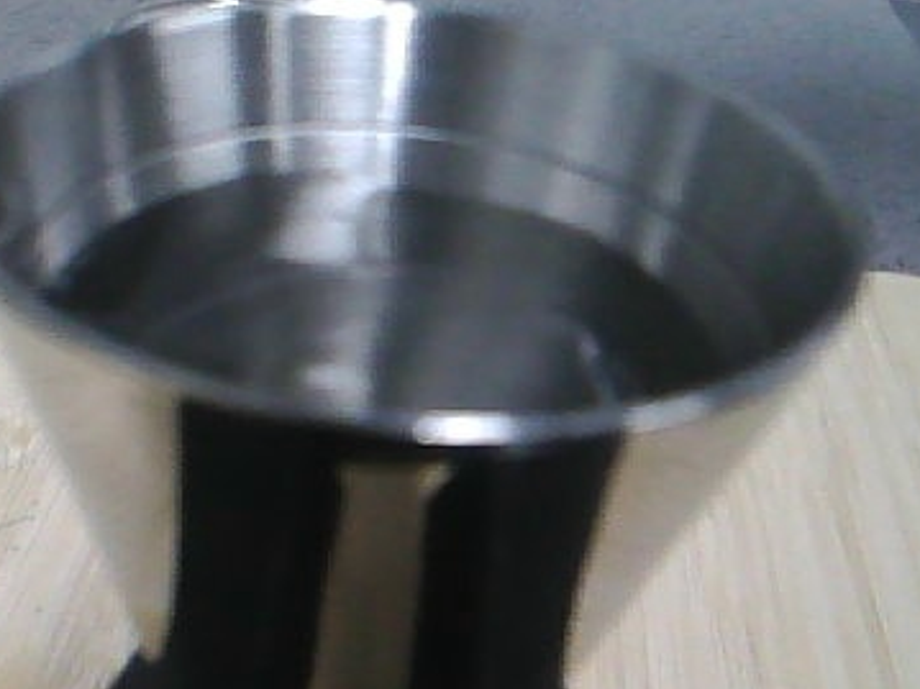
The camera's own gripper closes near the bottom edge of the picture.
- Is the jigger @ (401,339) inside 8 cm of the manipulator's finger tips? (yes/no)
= yes
